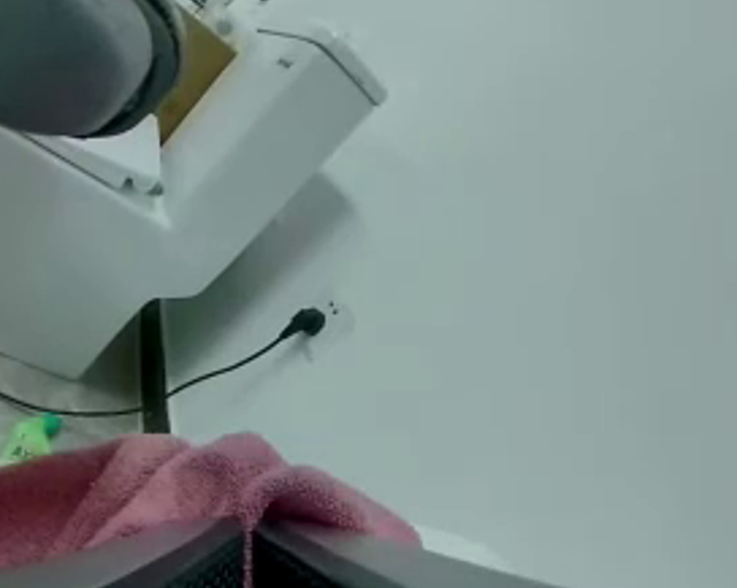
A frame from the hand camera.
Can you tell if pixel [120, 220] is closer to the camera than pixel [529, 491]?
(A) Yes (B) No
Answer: B
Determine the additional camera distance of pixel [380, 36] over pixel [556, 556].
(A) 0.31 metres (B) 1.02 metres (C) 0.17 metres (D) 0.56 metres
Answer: D
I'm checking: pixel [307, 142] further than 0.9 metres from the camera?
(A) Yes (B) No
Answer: B
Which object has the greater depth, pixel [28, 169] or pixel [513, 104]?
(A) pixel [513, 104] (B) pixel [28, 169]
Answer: A
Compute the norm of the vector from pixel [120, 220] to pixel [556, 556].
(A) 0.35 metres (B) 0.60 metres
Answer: B
